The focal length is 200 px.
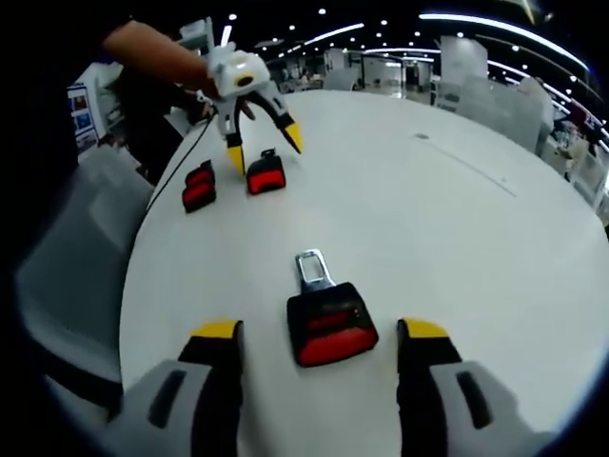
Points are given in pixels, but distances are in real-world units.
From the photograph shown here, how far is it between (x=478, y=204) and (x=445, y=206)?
62 millimetres

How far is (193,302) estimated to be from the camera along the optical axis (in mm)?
153

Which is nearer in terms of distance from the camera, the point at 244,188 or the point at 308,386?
the point at 308,386

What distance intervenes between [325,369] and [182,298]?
14.4 cm

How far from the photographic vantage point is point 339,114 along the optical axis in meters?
0.569

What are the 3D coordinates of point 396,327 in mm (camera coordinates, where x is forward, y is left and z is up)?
(122, -60, -67)

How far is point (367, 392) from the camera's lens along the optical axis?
0.093 metres

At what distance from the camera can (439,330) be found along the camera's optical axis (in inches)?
3.11

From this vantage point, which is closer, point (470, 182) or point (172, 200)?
point (470, 182)

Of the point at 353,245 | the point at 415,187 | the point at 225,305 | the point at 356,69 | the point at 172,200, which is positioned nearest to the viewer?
the point at 225,305

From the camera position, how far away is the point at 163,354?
11.4 cm

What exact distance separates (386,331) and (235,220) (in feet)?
0.650

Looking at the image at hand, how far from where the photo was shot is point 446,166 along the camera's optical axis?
27.3 centimetres

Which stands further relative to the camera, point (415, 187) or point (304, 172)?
point (304, 172)

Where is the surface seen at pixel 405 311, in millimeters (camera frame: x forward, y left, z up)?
(129, -70, -58)

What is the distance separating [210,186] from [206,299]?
0.554 feet

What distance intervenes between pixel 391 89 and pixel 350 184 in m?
6.406

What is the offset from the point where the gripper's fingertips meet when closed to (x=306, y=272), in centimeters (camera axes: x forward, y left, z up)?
(3.9, 0.8, 2.9)

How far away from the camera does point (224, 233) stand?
21.4 centimetres

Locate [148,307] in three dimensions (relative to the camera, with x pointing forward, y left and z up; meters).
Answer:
(0.149, 0.172, -0.078)

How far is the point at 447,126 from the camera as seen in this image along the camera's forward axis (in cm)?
47.0

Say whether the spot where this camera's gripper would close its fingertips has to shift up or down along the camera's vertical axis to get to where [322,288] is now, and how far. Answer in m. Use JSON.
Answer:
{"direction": "up", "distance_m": 0.025}

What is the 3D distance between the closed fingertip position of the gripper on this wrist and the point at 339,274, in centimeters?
4.9

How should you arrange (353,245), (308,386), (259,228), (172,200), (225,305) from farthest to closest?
(172,200) > (259,228) > (353,245) > (225,305) > (308,386)

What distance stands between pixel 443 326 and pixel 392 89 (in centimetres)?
657.7

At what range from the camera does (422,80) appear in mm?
3702

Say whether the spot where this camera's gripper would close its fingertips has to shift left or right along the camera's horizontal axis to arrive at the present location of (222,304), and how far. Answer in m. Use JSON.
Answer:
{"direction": "left", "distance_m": 0.080}
